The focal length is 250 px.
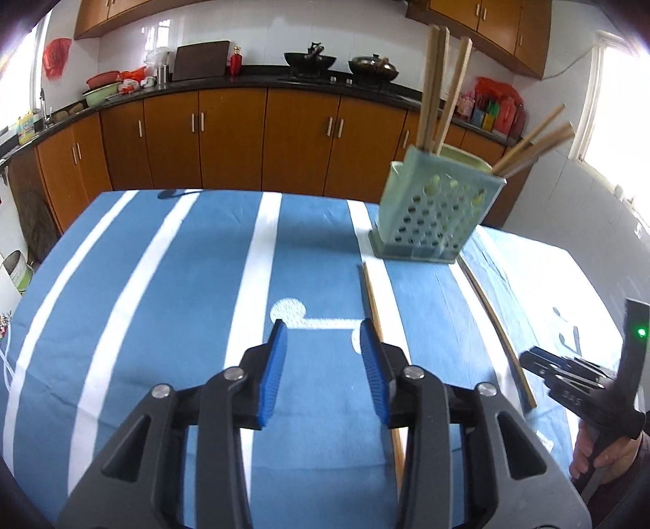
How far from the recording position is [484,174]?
217 mm

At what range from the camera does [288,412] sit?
0.525 feet

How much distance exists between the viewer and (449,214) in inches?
10.26

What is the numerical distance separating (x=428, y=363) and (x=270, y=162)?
136.1cm

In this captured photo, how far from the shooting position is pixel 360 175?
141.6cm

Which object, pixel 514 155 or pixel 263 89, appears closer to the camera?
pixel 514 155

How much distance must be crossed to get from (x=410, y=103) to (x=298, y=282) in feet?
4.574

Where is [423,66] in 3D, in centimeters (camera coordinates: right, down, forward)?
(75.2, -150.0, 132.0)

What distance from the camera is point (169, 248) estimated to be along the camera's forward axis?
0.256 meters

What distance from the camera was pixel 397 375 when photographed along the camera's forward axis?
7.6 cm

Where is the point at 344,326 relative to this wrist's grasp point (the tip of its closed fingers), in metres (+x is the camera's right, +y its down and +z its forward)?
(0.019, 0.021, 0.094)

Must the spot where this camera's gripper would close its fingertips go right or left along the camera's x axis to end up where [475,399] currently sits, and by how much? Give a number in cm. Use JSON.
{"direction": "right", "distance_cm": 4.9}

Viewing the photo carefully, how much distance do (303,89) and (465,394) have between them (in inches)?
53.26

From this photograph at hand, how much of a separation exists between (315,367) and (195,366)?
0.098m

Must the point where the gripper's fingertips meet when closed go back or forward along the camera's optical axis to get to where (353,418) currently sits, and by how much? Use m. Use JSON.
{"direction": "forward", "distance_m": 0.032}

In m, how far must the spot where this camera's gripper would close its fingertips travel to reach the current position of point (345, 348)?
0.088

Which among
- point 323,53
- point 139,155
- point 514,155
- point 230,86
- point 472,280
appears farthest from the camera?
point 323,53

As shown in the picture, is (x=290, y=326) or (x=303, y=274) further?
(x=303, y=274)

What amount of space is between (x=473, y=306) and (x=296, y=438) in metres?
0.252

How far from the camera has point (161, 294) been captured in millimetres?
210

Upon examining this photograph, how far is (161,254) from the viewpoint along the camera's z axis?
0.807 ft

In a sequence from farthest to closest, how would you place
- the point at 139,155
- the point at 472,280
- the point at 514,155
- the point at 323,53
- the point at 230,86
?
1. the point at 323,53
2. the point at 139,155
3. the point at 230,86
4. the point at 472,280
5. the point at 514,155

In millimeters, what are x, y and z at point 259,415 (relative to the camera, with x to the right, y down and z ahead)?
(-19, 44, 62)

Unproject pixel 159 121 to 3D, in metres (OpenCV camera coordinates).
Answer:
(-0.942, -0.823, 1.019)

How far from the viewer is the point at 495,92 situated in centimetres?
122.2

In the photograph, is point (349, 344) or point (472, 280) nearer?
point (349, 344)

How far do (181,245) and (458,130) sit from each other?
156.3 cm
